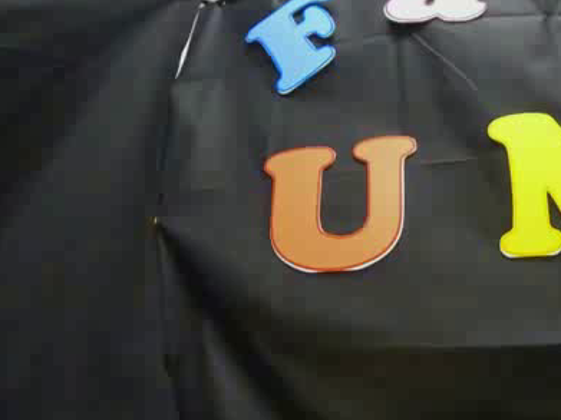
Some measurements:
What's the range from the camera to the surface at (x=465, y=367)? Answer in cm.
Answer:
approx. 64.2 cm
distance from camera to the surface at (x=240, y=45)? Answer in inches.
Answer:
approx. 43.3 in
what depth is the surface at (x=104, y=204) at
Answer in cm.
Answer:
approx. 87.1 cm
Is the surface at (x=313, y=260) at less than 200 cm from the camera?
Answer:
yes
